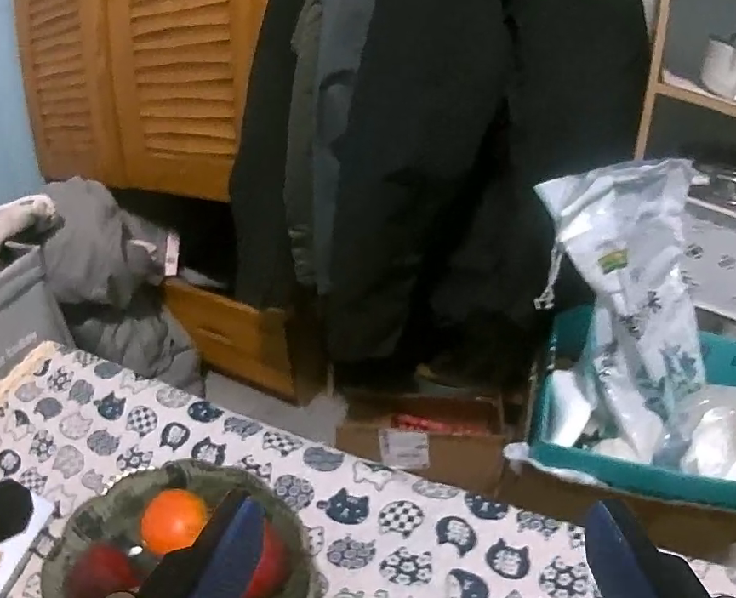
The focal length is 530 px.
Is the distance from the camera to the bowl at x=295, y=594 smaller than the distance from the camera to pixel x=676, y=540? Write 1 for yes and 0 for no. 1
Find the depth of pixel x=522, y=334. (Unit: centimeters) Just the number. 68.4
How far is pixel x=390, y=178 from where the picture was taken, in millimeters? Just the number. 558
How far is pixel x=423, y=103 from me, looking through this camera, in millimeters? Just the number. 539
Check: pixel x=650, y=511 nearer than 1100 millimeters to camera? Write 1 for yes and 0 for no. 1
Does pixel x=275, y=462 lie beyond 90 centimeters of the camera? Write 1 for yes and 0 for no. 0
